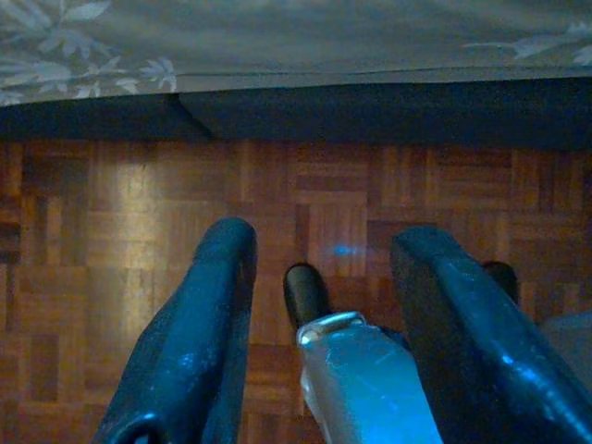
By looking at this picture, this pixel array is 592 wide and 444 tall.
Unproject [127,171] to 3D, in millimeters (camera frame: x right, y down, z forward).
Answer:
(-318, -93, 676)

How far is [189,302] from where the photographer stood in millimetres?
63

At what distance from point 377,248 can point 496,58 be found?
0.39 m

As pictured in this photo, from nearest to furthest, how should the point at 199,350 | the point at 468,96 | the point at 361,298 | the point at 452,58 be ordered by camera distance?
the point at 199,350 → the point at 452,58 → the point at 468,96 → the point at 361,298

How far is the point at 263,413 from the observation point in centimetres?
66.5

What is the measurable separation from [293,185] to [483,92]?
1.164ft

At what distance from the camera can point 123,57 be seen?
336mm

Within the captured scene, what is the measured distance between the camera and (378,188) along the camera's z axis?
0.67 metres

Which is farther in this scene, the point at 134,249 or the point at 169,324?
the point at 134,249

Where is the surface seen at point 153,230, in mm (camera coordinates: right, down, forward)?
(-269, 16, 674)

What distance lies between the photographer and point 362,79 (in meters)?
0.37

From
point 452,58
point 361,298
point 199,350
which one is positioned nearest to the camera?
point 199,350

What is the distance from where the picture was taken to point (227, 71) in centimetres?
35.7

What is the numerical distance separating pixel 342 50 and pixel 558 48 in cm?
18.8

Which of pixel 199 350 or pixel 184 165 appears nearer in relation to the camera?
pixel 199 350

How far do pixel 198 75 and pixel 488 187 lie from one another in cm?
53.6

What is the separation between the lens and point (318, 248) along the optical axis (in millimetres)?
673

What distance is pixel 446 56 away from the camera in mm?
329

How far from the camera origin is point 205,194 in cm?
67.5

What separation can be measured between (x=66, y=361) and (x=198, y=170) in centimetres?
42.7

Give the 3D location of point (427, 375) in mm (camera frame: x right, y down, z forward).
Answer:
(28, 34, 82)

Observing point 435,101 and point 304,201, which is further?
point 304,201
